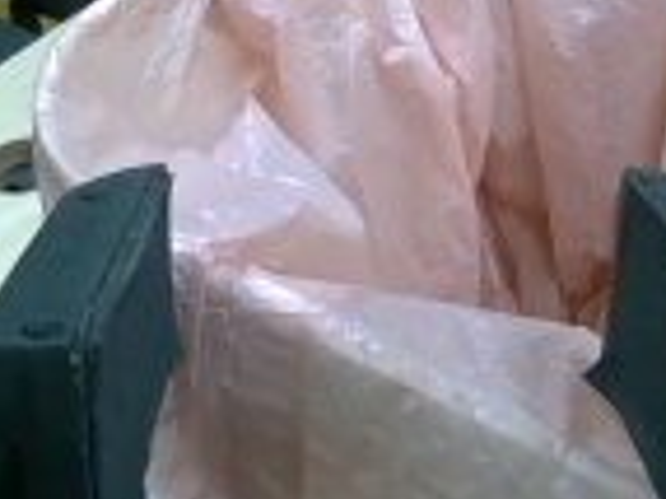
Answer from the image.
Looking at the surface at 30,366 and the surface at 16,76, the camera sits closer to the surface at 30,366.
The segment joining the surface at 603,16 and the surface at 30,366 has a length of 18.0 centimeters.
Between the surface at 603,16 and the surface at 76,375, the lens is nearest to the surface at 76,375.
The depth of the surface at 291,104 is 17.1 centimeters.
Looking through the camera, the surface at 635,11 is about 22.1 centimeters away.
